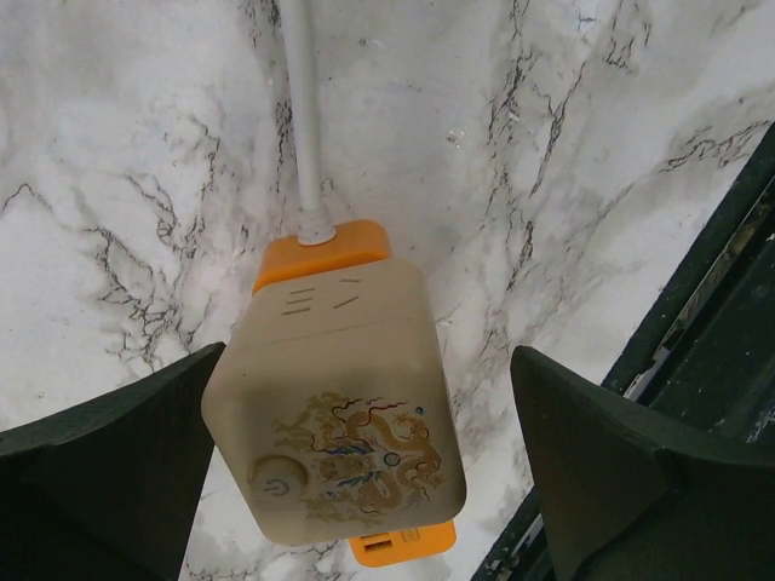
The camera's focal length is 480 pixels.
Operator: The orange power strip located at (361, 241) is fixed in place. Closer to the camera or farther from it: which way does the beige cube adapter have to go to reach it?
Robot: Farther
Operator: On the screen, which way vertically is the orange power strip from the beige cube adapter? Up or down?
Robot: Up
